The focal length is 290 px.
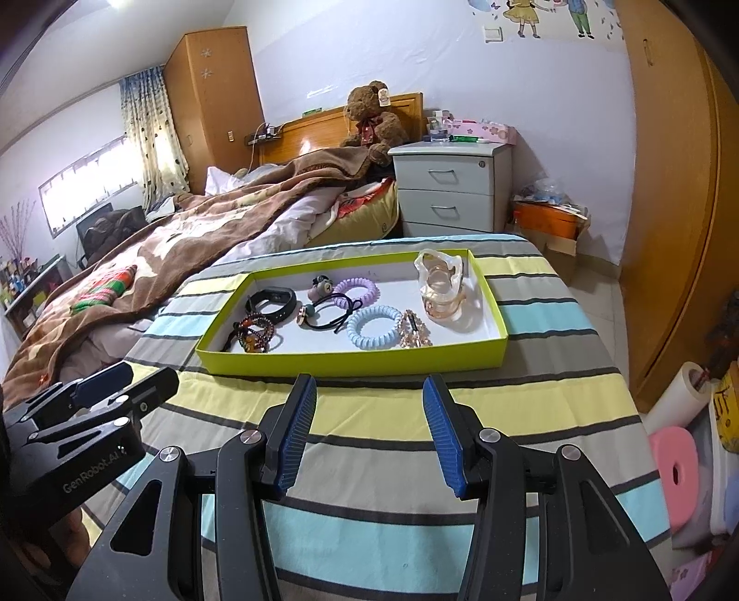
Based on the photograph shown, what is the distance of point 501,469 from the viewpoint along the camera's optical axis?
61 millimetres

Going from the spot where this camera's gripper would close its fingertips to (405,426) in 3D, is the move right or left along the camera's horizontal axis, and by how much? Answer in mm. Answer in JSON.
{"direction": "right", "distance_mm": 25}

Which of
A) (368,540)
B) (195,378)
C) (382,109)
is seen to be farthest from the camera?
(382,109)

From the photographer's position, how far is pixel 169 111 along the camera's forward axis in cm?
166.5

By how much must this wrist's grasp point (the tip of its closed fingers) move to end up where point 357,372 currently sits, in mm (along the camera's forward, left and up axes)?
(94, 9, -13)

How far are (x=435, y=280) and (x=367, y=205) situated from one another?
843 mm

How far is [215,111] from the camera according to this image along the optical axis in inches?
61.09

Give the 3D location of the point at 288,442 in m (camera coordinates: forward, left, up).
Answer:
(0.076, 0.024, -0.039)

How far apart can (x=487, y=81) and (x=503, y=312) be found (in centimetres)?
132.1

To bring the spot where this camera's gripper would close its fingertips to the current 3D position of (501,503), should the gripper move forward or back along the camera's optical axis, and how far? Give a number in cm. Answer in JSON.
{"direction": "back", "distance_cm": 8.0}

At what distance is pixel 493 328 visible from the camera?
9.03 inches

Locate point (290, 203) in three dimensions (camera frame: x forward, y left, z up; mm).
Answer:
(843, 246, 342)

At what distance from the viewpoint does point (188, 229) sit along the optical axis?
3.552 feet

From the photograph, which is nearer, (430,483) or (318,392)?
(430,483)

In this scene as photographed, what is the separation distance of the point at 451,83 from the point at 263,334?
1452mm

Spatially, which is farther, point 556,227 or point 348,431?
point 556,227

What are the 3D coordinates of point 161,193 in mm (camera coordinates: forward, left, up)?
(2015, 1956, 1111)

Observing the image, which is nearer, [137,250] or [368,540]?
[368,540]

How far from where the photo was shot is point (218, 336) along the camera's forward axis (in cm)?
27.6

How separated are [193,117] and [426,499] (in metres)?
2.62

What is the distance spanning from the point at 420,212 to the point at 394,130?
407 millimetres

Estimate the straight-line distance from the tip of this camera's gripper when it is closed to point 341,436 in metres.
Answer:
0.08

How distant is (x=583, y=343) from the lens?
0.21 metres

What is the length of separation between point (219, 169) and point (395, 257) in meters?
2.09

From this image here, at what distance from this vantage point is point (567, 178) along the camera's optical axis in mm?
960

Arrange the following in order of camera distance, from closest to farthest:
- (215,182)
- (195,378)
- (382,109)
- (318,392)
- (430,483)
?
(430,483) → (318,392) → (195,378) → (382,109) → (215,182)

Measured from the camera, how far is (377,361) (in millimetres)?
213
